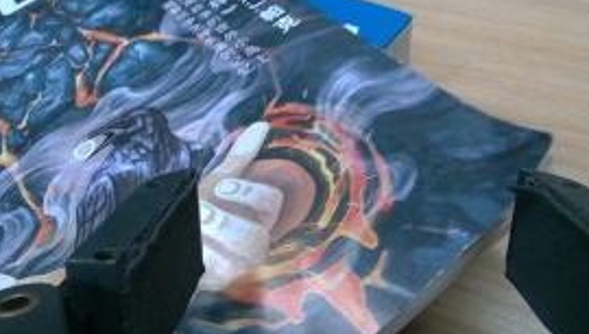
Operator: Depth-wise, how much farther is the point at (526,66) than the point at (20,271)? Use centimeters.
Robot: 8.0
Operator: Which one's nearer, the point at (402,291) or the point at (27,31)?
Robot: point at (402,291)
Operator: Where along the depth axis is the point at (90,330), counting from the camera? Use centimeters.
Robot: 6.4
Operator: Depth reading at the point at (62,103)? Use centimeters.
Robot: 16.4
Operator: Find the distance between the point at (171,20) and the point at (27,31). Use centimeters.
Robot: 6.6
Operator: Report the depth value at the point at (171,20). Use centimeters.
Robot: 17.8
Operator: How much distance lies between the point at (62,103) and the point at (20,271), point to point? Use centimeters.
Robot: 7.2
Operator: Now find how far the point at (90,330) is from the point at (526,66). Use centimeters.
Robot: 18.7
